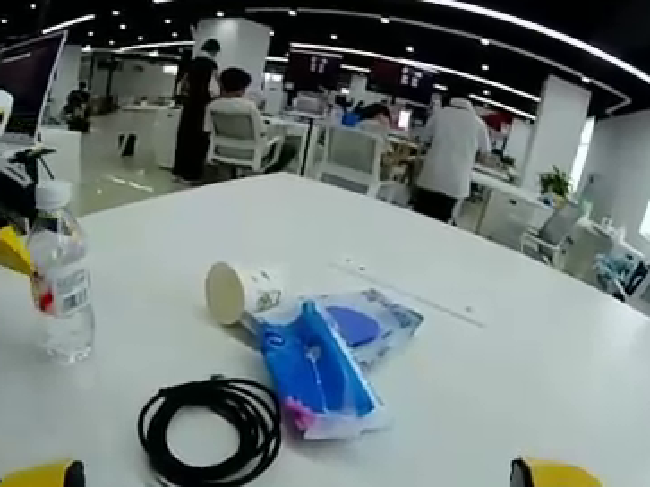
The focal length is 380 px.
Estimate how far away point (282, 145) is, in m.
3.23
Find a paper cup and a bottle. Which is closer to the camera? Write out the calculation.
Paper cup: pixel (239, 290), depth ≈ 41.2 cm
Bottle: pixel (56, 242), depth ≈ 27.0 cm
Comparison: 27.0 < 41.2
Closer: bottle
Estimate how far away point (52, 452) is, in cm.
23.9
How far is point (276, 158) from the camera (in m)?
3.22
